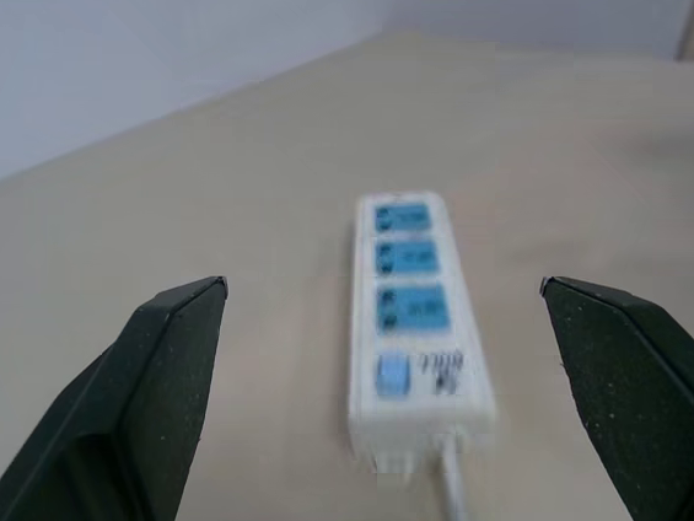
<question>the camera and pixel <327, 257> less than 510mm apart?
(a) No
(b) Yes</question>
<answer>b</answer>
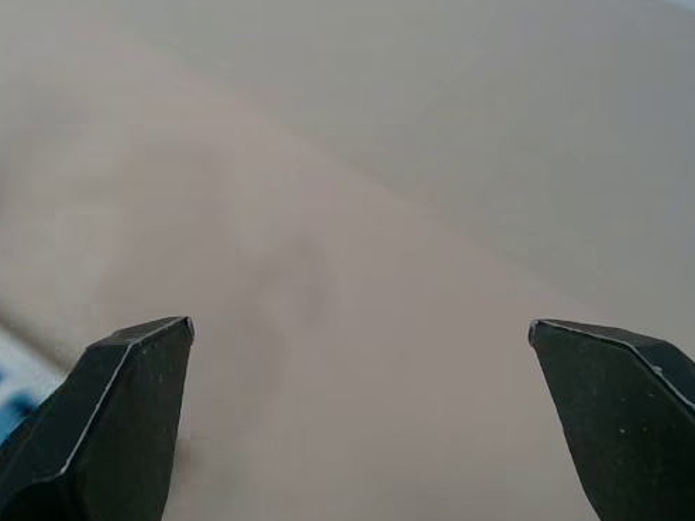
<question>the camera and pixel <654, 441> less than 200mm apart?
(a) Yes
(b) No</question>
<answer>a</answer>
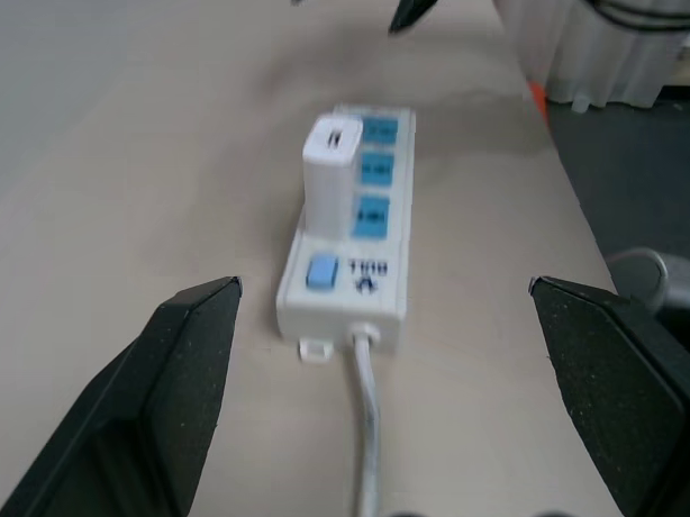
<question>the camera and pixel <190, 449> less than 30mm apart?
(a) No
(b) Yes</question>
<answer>a</answer>
